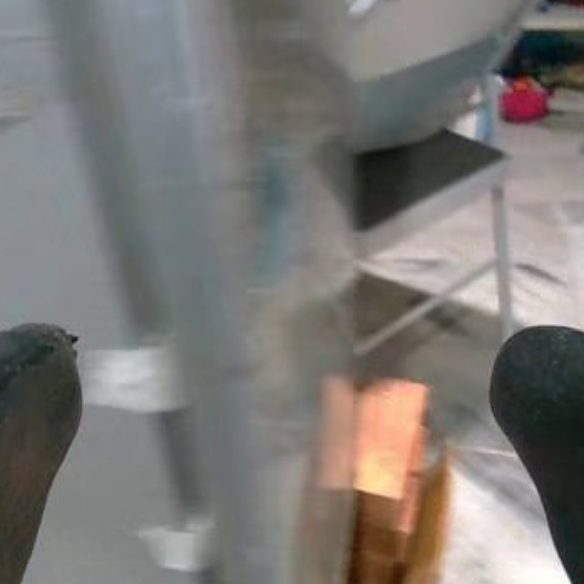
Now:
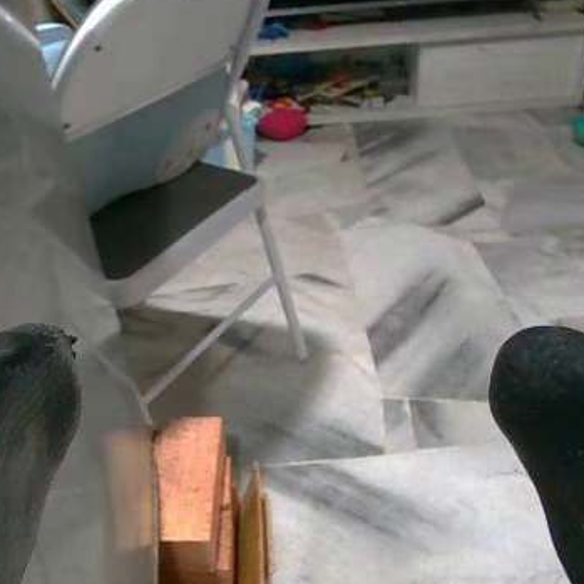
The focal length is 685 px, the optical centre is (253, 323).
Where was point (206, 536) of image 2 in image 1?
[396, 494]
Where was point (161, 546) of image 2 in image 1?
[354, 493]
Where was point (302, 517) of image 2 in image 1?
[484, 505]
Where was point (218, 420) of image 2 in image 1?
[421, 388]
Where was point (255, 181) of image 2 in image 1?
[501, 157]
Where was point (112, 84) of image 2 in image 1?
[392, 38]
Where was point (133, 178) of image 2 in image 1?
[382, 136]
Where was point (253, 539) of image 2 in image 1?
[433, 513]
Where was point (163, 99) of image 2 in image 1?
[432, 60]
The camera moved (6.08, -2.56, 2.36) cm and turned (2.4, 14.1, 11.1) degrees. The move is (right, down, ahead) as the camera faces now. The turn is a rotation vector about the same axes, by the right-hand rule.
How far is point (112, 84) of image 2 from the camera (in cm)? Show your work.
Match in image 1: (392, 38)
Lens distortion: small
With the camera's turn undone = (392, 38) rotated by (-2.4, -14.1, -11.1) degrees = (169, 69)
Parallax in x = 169 - 112 = 57 px
Pixels from centre = 169 - 253 = -84 px
Depth = (focal length * move right - pixels from centre * move ahead) / parallax = (685 * 6.08 - (-84) * 2.36) / 57 = (4164.8 - (-198.24)) / 57 = 4363.04 / 57 = 76.5 cm
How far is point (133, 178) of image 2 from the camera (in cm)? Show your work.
Match in image 1: (382, 136)
Lens distortion: small
With the camera's turn undone = (382, 136) rotated by (-2.4, -14.1, -11.1) degrees = (178, 163)
Parallax in x = 178 - 133 = 45 px
Pixels from centre = 178 - 253 = -75 px
Depth = (focal length * move right - pixels from centre * move ahead) / parallax = (685 * 6.08 - (-75) * 2.36) / 45 = (4164.8 - (-177)) / 45 = 4341.8 / 45 = 96.5 cm
